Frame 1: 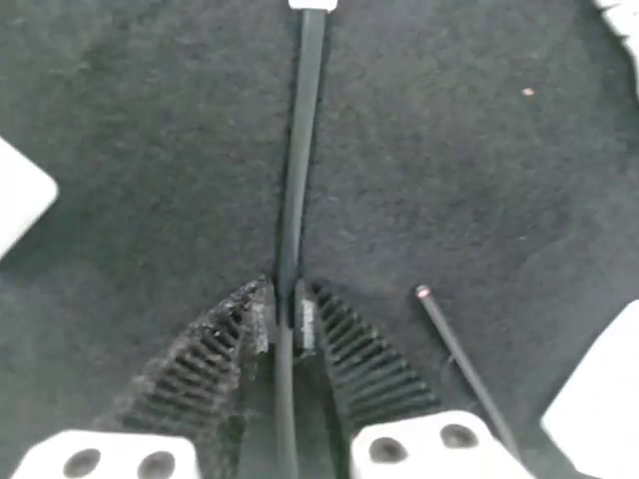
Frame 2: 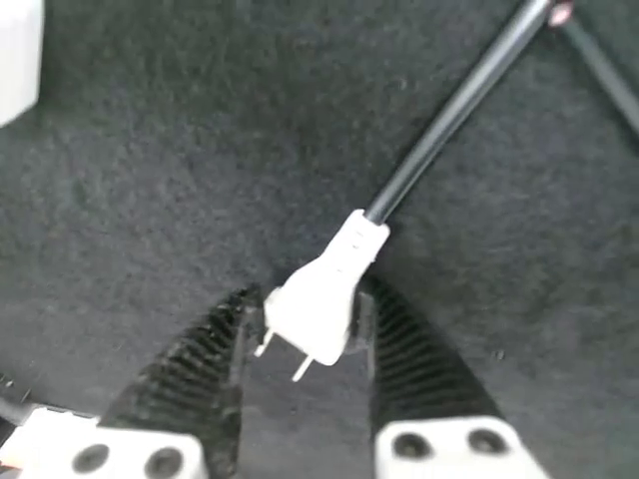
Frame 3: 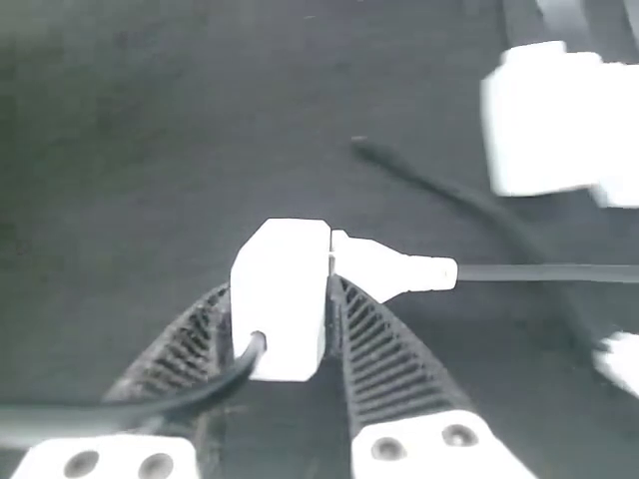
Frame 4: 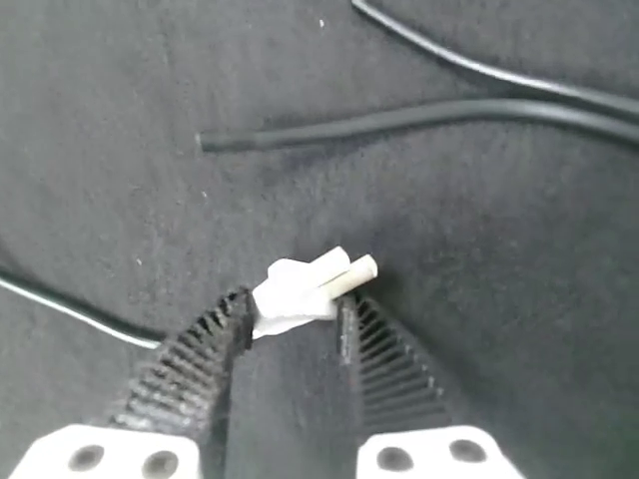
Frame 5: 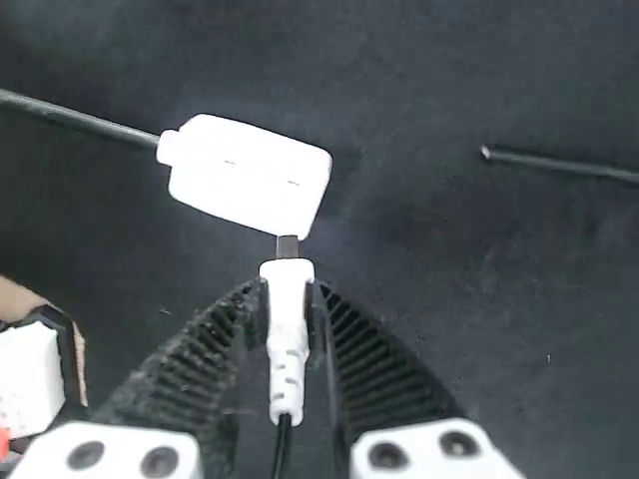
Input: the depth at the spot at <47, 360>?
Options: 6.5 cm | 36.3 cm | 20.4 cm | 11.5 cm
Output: 20.4 cm
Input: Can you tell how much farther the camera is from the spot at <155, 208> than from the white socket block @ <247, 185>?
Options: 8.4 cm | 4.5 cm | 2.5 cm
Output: 2.5 cm
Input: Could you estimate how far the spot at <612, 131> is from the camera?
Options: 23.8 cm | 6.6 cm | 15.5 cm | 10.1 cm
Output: 15.5 cm
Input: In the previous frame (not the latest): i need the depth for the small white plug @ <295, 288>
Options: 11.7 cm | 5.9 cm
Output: 11.7 cm
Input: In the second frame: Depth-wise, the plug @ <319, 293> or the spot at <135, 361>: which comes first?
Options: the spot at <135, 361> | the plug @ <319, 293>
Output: the plug @ <319, 293>
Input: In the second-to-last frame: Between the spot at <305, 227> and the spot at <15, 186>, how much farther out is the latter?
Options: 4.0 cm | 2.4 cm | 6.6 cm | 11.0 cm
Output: 2.4 cm
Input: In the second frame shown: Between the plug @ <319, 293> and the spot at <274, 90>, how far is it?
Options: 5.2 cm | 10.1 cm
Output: 5.2 cm
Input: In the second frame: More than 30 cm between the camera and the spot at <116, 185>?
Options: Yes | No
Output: No
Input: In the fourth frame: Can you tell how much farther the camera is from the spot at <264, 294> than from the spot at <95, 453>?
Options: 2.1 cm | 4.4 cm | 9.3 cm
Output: 4.4 cm
